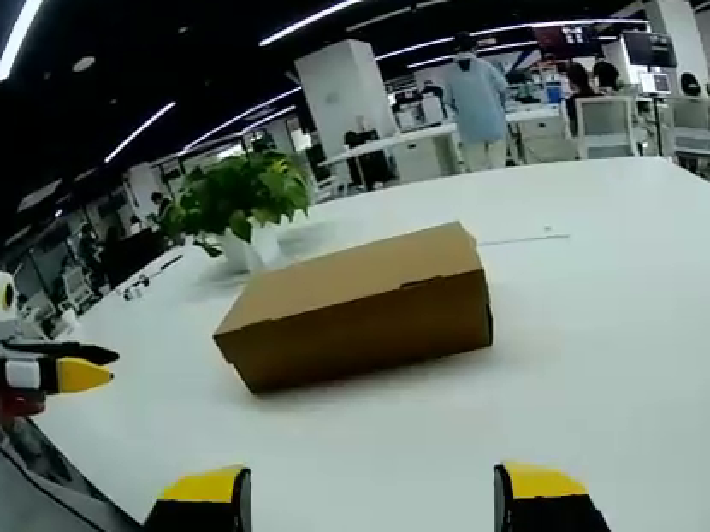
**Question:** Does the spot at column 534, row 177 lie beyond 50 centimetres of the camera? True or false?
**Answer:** True.

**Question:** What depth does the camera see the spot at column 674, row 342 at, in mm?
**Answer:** 245 millimetres.

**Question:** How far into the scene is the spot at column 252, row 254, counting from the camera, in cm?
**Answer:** 85.9 centimetres.

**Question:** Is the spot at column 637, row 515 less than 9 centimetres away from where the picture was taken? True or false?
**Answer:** False.

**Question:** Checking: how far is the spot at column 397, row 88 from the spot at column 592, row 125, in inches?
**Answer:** 182.3 inches.

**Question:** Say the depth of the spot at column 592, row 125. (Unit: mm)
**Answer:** 2006 millimetres.

